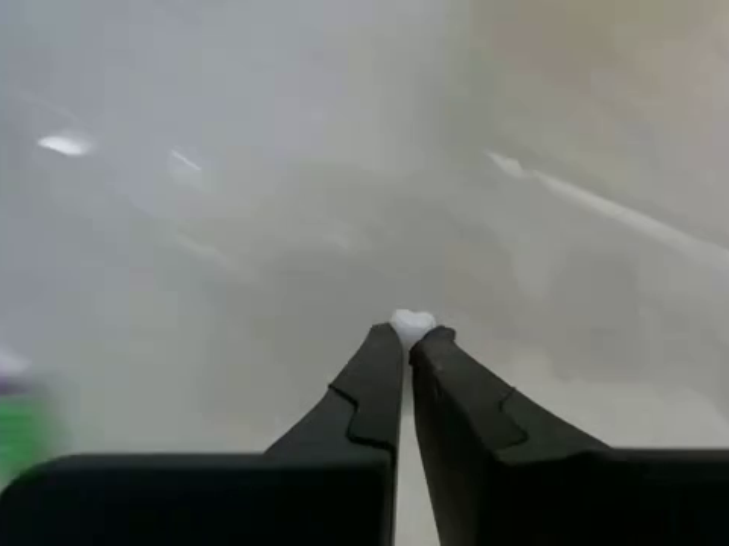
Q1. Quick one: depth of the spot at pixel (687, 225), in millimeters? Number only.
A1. 125

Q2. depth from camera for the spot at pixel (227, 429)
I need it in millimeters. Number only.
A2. 148

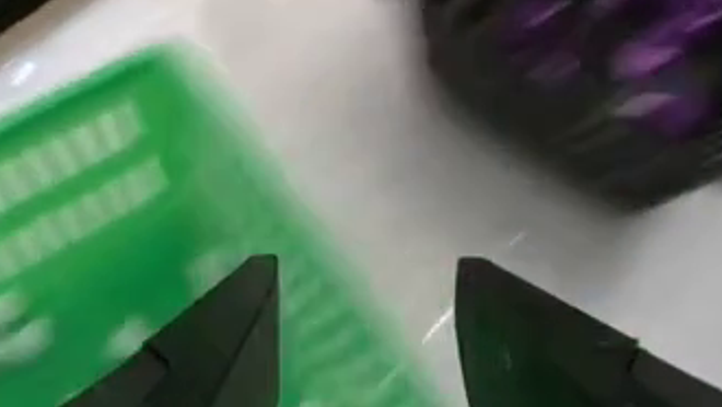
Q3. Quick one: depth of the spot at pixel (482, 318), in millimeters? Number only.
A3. 95

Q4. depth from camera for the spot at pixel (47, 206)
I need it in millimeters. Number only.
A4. 192

